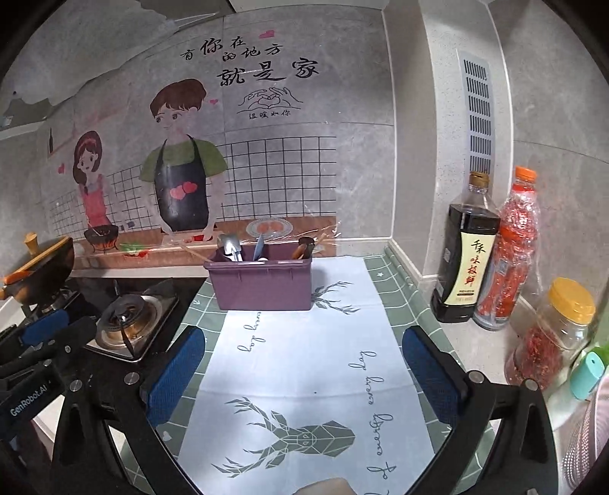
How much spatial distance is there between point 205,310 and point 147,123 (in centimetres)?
51.2

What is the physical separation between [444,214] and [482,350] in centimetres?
24.9

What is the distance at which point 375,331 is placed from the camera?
36.9 cm

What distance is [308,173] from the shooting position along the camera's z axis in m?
0.520

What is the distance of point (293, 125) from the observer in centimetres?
46.9

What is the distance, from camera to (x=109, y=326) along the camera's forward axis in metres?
0.326

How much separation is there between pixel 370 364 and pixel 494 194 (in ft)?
1.271

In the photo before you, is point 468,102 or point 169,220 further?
point 169,220

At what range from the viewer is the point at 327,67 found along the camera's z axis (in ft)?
1.312

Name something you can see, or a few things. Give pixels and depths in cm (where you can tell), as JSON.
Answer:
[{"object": "purple utensil bin", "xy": [263, 284], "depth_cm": 40.6}, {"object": "green-and-white cloth", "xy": [301, 366], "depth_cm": 31.6}, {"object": "lidded wok", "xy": [34, 267]}, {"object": "red chilli bottle", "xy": [510, 259]}, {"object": "soy sauce bottle", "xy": [464, 259], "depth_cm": 30.6}, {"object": "gas hob", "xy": [128, 324], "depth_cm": 34.0}]

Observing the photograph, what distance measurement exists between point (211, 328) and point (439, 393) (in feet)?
1.303

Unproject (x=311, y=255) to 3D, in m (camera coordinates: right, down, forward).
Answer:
(0.013, -0.006, 0.389)

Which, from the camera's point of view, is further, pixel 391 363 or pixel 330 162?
pixel 330 162

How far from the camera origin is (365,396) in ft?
0.853

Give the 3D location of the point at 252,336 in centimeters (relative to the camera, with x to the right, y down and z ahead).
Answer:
(-8.8, 13.2, 37.7)

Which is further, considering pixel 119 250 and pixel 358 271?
pixel 119 250

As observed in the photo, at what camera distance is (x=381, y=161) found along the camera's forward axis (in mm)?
502

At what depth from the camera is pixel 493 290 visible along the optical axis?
0.990 feet
